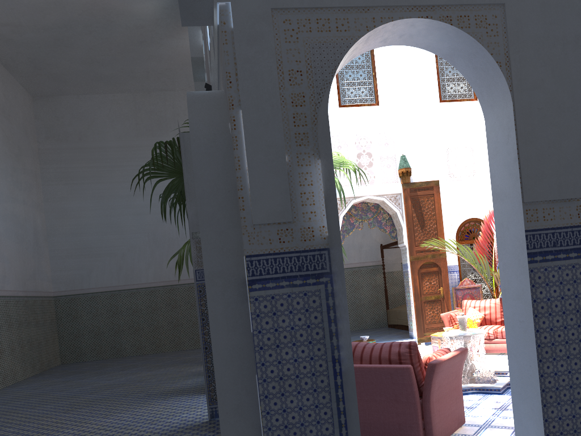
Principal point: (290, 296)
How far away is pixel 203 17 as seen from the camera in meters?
2.29

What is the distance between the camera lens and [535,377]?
5.68ft

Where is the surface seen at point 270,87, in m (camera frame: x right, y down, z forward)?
(-0.07, -0.74, 1.76)

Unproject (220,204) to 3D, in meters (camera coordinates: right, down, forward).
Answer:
(-0.25, -0.33, 1.81)

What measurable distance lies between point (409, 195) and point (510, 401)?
14.5 ft

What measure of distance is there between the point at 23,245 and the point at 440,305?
22.7ft

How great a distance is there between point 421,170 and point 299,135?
21.3 ft

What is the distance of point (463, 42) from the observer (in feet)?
5.66

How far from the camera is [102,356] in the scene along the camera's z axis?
9.75m

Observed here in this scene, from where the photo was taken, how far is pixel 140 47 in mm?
8163

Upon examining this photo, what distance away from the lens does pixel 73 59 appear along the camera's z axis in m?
8.33

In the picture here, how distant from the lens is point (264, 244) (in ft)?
5.78

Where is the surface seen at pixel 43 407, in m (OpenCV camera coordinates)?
(-2.61, 1.18, 5.26)

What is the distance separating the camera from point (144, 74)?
913cm

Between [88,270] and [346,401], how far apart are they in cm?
902

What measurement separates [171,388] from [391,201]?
4.39m

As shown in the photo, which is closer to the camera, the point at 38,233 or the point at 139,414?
the point at 139,414

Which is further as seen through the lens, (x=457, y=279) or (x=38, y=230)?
(x=38, y=230)

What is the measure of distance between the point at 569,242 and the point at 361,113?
6280 mm

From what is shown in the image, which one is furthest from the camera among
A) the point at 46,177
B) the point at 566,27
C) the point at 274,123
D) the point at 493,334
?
the point at 46,177

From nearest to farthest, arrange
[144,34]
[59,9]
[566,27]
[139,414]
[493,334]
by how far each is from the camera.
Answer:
[566,27], [139,414], [493,334], [59,9], [144,34]

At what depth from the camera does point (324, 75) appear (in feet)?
5.89
